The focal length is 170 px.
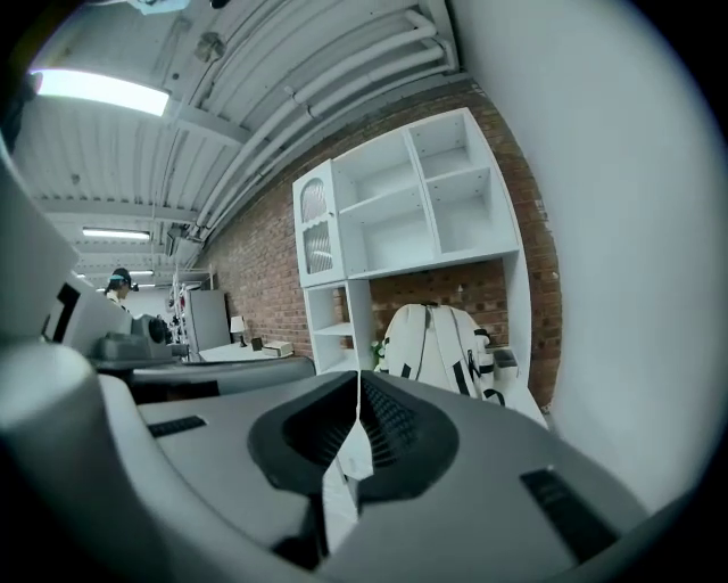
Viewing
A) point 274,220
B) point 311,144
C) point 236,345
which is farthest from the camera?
point 236,345

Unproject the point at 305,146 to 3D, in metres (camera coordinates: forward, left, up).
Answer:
(1.270, 0.517, 1.308)

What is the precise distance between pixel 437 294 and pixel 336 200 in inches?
27.77

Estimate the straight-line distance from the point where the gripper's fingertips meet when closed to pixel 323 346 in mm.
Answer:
907

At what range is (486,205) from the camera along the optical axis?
0.654m

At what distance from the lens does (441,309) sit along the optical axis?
632mm

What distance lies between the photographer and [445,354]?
1.615ft

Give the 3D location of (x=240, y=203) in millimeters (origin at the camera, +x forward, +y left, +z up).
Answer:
(1883, 1618, 1150)

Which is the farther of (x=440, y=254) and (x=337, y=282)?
(x=337, y=282)

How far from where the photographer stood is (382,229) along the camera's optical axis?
3.066 feet

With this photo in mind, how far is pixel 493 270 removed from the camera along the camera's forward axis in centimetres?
73.3

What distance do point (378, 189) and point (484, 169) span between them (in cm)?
60.0

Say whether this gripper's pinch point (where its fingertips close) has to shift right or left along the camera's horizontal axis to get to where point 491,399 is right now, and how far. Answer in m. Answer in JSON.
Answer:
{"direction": "right", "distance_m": 0.377}

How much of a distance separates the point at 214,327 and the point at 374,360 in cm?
237.3

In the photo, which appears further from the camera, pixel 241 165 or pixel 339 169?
pixel 241 165

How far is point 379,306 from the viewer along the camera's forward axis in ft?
3.415

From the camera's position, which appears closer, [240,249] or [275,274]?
[275,274]

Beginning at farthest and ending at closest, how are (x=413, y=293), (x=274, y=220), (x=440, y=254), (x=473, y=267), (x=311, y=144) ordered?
(x=274, y=220) → (x=311, y=144) → (x=413, y=293) → (x=473, y=267) → (x=440, y=254)

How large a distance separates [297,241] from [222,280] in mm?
2337

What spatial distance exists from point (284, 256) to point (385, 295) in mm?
1000

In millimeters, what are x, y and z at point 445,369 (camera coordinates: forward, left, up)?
(471, -254, -244)

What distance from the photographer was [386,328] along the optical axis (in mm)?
1026

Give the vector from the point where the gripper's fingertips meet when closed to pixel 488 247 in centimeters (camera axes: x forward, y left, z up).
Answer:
(39.8, -43.8, 19.6)

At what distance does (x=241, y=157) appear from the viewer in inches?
44.76

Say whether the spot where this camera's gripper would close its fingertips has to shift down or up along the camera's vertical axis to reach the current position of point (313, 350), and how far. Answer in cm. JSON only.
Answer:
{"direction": "down", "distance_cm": 28.1}

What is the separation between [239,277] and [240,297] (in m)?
0.267

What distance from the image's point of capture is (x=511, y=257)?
0.547 metres
